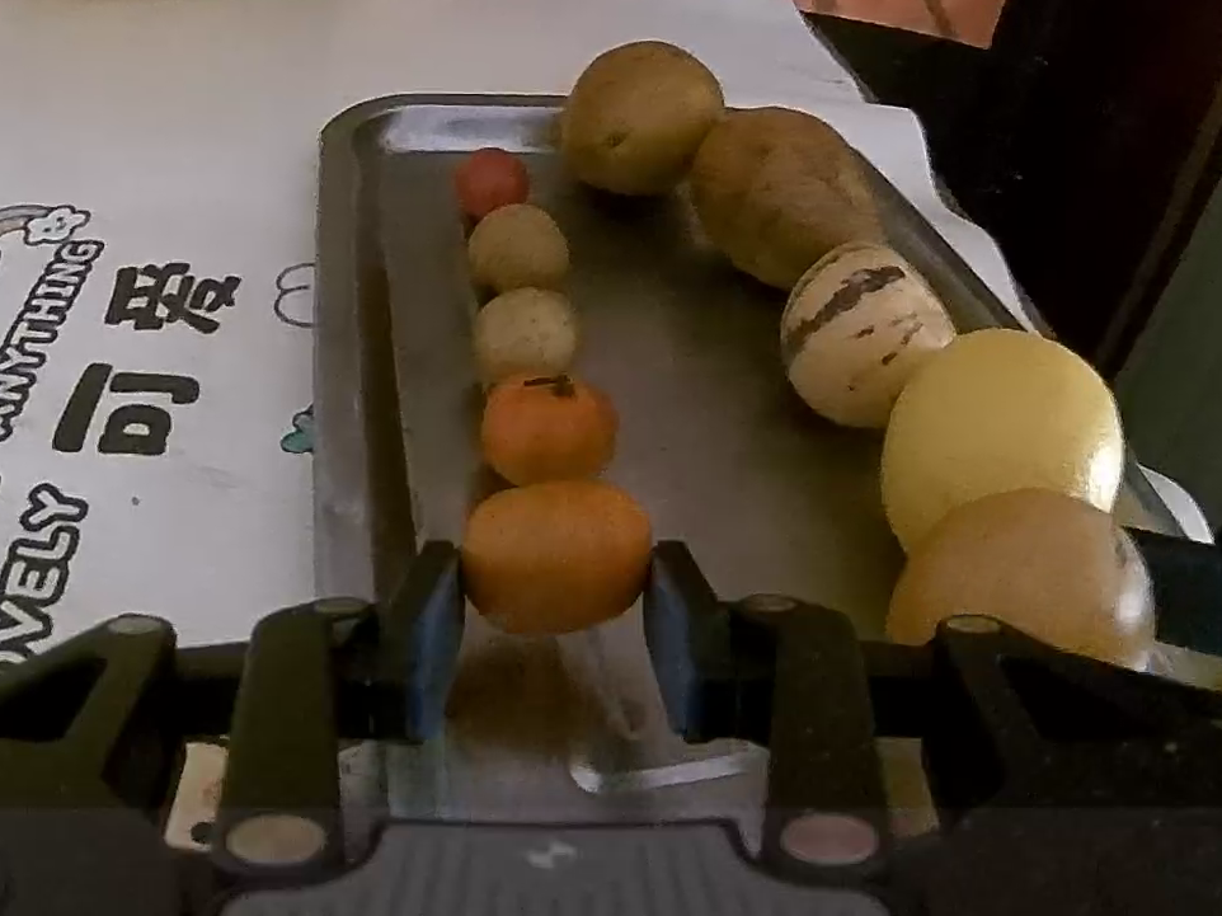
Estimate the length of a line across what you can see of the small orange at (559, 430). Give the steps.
Real size ~ 3.0 cm
Edge pixels: (480, 436), (616, 426)
Size in pixels = sqrt((616 - 480)**2 + (436 - 426)**2) = 136 px
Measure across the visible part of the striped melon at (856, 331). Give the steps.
Real size ~ 4.3 cm
Edge pixels: (803, 401), (908, 266)
Size in pixels = sqrt((908 - 803)**2 + (401 - 266)**2) = 171 px
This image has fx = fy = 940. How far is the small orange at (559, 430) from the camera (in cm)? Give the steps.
Distance from the camera = focal length * real size / size in pixels = 940 * 3.0 / 136 = 20.7 cm
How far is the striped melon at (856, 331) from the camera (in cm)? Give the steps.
Distance from the camera = focal length * real size / size in pixels = 940 * 4.3 / 171 = 23.6 cm
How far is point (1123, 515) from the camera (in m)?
0.21
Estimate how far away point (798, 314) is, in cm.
23.1
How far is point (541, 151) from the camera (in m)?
0.34
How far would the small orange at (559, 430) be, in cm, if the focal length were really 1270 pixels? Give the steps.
Distance from the camera = focal length * real size / size in pixels = 1270 * 3.0 / 136 = 28.0 cm
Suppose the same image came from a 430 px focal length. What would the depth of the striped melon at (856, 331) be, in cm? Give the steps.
Distance from the camera = focal length * real size / size in pixels = 430 * 4.3 / 171 = 10.8 cm
